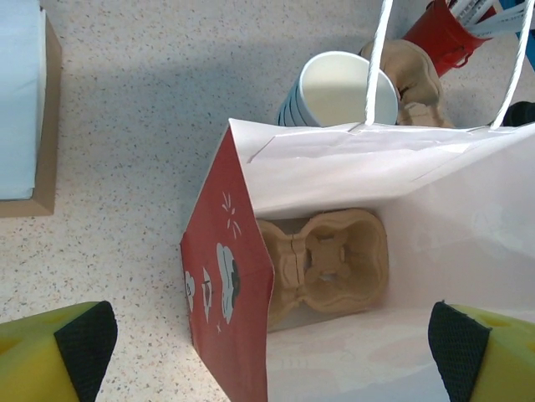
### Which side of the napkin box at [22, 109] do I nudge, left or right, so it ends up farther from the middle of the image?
right

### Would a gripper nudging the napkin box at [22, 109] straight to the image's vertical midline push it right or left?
right

